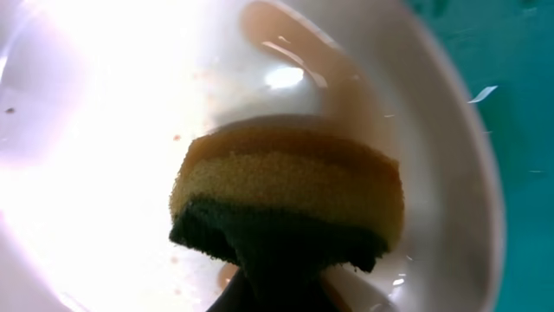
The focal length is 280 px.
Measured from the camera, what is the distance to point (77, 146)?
0.325ft

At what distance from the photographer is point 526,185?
7.6cm

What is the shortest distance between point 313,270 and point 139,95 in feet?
0.246

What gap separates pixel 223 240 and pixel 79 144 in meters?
0.065

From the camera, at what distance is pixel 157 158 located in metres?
0.099

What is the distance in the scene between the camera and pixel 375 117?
7.9 centimetres

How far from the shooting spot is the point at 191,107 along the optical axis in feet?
0.295

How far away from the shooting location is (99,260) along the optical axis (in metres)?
0.112

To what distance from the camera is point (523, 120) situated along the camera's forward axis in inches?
2.82

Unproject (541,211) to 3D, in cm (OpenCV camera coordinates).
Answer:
(7.5, 1.6, 7.8)

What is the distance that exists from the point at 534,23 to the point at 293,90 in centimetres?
5.9

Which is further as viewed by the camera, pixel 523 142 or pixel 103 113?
pixel 103 113

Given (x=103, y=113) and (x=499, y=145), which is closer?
(x=499, y=145)

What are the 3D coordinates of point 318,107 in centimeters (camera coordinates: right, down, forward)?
(1.2, -1.3, 8.0)

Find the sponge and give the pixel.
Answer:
(286,195)

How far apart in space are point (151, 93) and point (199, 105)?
0.054 ft

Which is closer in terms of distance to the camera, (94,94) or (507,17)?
(507,17)

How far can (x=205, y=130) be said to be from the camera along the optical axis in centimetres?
9.1
